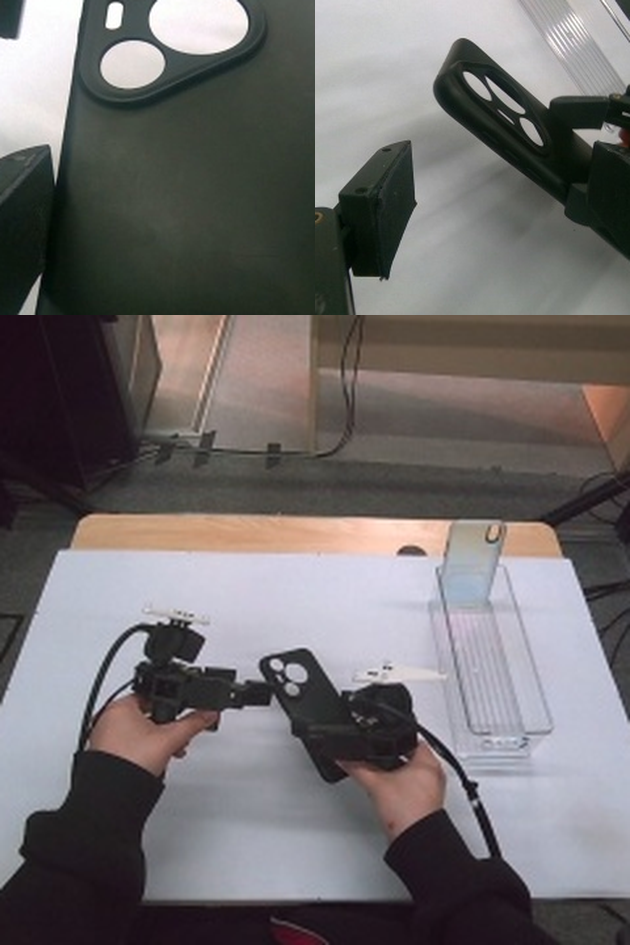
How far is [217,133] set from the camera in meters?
0.086

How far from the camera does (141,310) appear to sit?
70 mm

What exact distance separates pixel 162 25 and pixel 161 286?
0.219 metres

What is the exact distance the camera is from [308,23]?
101 millimetres

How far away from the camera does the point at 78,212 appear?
0.259ft

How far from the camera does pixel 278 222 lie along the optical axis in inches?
3.02

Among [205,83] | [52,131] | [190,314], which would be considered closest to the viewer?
[190,314]

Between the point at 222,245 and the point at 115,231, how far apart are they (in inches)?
0.85

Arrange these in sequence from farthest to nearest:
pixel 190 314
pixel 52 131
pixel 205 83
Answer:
pixel 52 131 > pixel 205 83 > pixel 190 314

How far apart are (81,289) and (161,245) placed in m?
0.017

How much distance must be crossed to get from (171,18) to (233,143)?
19.7 cm

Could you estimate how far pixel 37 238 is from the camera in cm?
8.1

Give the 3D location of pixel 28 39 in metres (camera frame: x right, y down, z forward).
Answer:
(-0.104, -0.096, 0.323)

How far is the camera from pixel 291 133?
0.284 feet

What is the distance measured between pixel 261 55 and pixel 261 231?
46 millimetres

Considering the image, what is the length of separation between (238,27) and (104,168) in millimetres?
176

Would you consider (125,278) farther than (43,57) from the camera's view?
No

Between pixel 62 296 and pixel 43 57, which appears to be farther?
pixel 43 57

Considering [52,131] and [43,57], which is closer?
[52,131]

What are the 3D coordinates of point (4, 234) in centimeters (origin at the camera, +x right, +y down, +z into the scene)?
(-2.7, 1.4, 7.0)

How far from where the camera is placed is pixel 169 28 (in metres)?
0.255

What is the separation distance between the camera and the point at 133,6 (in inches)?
4.20

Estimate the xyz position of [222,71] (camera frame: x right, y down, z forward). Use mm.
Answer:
(16, -21, 93)
